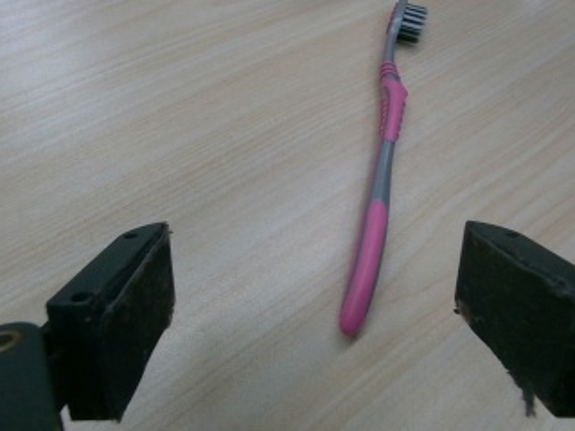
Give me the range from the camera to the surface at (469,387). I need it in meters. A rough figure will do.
0.12 meters
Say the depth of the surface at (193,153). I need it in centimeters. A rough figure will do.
16 centimeters
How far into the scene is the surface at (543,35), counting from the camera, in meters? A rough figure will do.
0.22 meters
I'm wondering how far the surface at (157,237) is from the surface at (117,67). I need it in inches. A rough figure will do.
5 inches
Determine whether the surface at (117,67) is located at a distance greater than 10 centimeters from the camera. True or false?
True
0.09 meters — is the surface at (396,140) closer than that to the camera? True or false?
False
